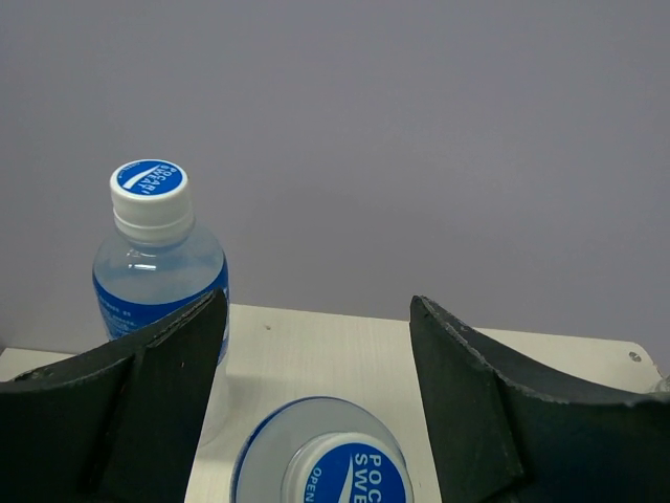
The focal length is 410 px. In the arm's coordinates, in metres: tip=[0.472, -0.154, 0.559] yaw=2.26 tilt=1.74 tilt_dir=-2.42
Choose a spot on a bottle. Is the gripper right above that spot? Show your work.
Bottle: pixel (161, 259)
Where the gripper would land: (264, 494)
Error right in the picture ≈ -0.067 m
Error up in the picture ≈ 0.030 m
Picture right, in the arm's axes = (cos(yaw), sin(yaw)) = (cos(2.26), sin(2.26)) = (-0.636, 0.772)
Picture up, in the arm's axes = (-sin(yaw), cos(yaw)) = (-0.772, -0.636)
Move = error right × picture right + error up × picture up = -0.067 × (-0.636, 0.772) + 0.030 × (-0.772, -0.636) = (0.019, -0.071) m
New position = tip + move = (0.472, -0.154) + (0.019, -0.071) = (0.491, -0.225) m
Distance to move = √(0.019² + (-0.071)²) = 0.073 m
Lined up (within 0.02 m)? 0.073 ≥ 0.02, so no
